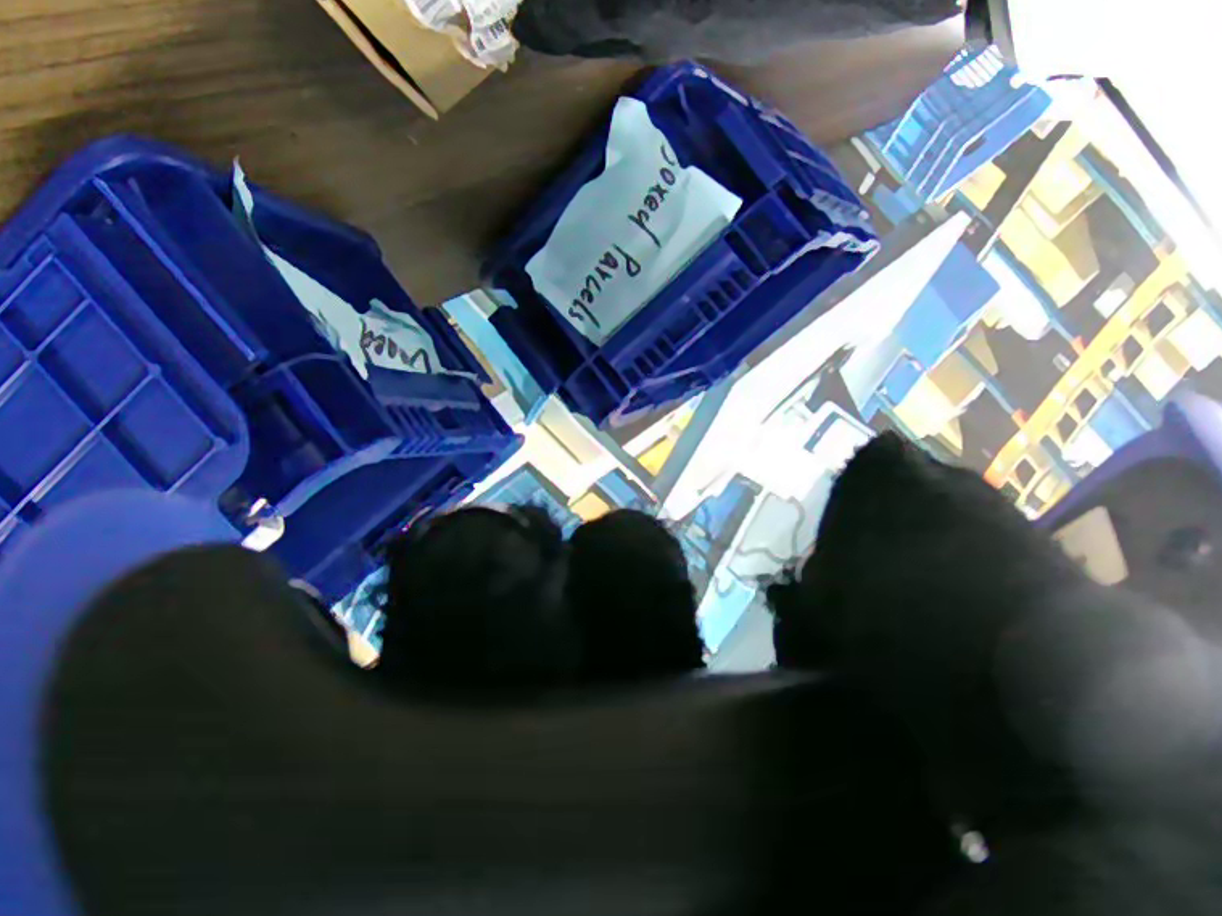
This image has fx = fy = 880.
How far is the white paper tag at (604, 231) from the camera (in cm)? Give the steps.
Actual size ~ 12.3 cm
Edges: (542, 295), (677, 159)
Size in the image = sqrt((677 - 542)**2 + (295 - 159)**2) = 192 px
Distance from the camera = focal length * actual size / size in the image = 880 * 12.3 / 192 = 56.4 cm
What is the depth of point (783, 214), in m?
0.518
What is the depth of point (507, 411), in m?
0.695
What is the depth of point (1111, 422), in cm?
105.4
